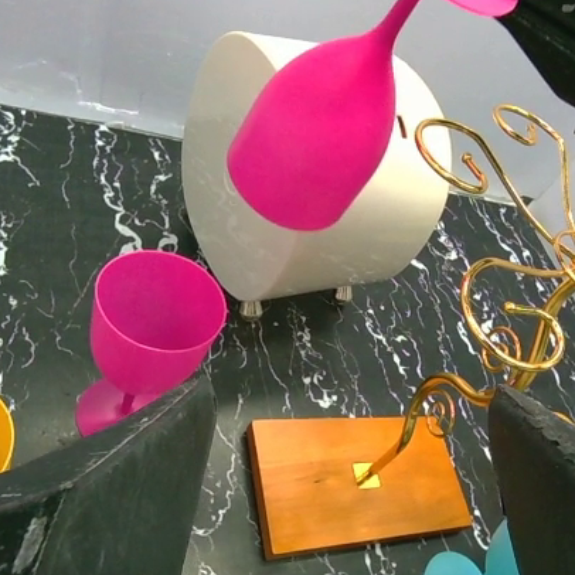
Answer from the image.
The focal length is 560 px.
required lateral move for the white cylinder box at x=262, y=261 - left
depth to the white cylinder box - 50.3 centimeters
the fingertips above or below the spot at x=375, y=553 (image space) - above
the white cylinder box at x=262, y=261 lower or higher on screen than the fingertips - higher
